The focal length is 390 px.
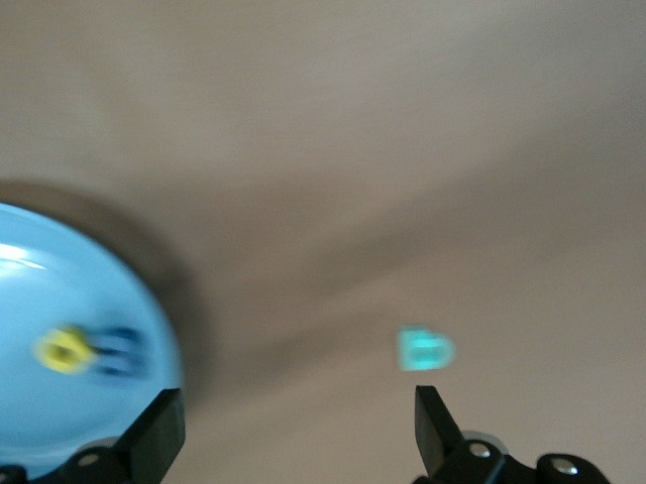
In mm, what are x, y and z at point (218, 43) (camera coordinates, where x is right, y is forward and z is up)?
(-55, 197, 103)

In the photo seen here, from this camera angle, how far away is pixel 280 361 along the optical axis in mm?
253

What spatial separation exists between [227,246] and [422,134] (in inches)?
5.05

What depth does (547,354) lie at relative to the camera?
271mm

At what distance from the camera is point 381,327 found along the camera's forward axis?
252mm

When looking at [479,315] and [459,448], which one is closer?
[459,448]

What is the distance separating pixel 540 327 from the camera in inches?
10.39

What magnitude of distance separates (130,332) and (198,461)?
110 millimetres

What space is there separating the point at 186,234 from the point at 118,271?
0.133ft

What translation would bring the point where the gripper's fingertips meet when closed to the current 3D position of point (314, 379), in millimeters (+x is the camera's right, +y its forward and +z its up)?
(3, 95, -26)

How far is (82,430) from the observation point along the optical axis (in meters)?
0.250

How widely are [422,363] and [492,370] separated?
52 millimetres

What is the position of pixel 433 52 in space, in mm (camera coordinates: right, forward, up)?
(57, 207, 103)

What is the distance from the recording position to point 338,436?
27.5 centimetres

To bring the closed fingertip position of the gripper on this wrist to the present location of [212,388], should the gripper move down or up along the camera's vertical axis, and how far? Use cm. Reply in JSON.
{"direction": "down", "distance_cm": 3.1}

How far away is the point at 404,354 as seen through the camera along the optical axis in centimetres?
26.0

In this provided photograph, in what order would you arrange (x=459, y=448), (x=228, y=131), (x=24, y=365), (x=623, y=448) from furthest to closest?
(x=623, y=448) → (x=24, y=365) → (x=228, y=131) → (x=459, y=448)

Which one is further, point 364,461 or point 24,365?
point 364,461

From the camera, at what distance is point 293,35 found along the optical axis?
0.199 m

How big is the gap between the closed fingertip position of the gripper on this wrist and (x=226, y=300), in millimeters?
93

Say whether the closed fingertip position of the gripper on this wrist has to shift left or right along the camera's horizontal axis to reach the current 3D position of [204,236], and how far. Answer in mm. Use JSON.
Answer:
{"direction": "left", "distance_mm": 60}

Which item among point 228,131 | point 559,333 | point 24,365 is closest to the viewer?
point 228,131

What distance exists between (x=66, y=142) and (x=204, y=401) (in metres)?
0.175

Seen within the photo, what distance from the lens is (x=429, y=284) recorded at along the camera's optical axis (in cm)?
24.7

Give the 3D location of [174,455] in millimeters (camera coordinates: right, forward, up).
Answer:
(-55, 140, -76)

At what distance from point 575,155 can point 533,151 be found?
2.7cm

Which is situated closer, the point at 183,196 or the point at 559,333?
the point at 183,196
